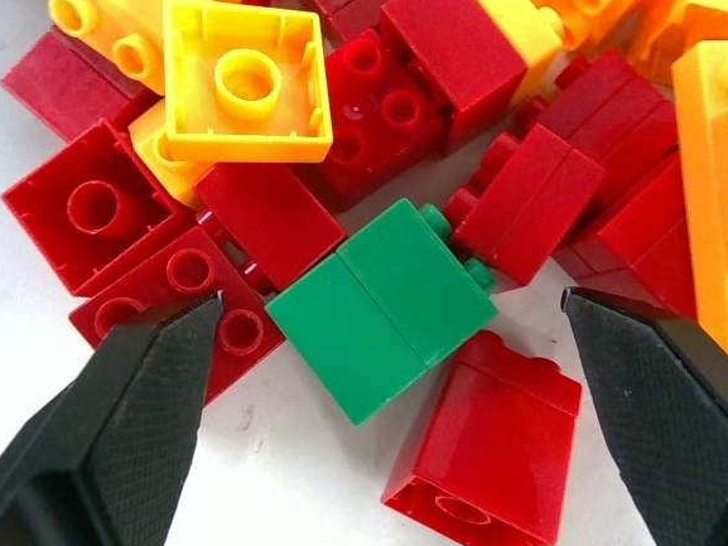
Input: In this image, which is closer: point (295,531) or the green block at (381,305)?
Output: The green block at (381,305)
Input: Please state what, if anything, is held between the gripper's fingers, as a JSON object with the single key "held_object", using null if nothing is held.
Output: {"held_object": null}
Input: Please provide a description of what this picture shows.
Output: Two dark, ridged gripper fingers are open above a pale surface scattered with red, yellow and green plastic building bricks.
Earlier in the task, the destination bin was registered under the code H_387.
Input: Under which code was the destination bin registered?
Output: The destination bin was registered under the code H_387.
Input: Please tell me whether point (375,395) or point (95,399) is farther from the camera.
Output: Point (375,395)
Input: Depth reading at point (123,110)?
Output: About 4.4 inches
Input: Which is closer: point (61,404), point (429,455)?
Output: Point (61,404)
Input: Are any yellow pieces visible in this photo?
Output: Yes, there are.
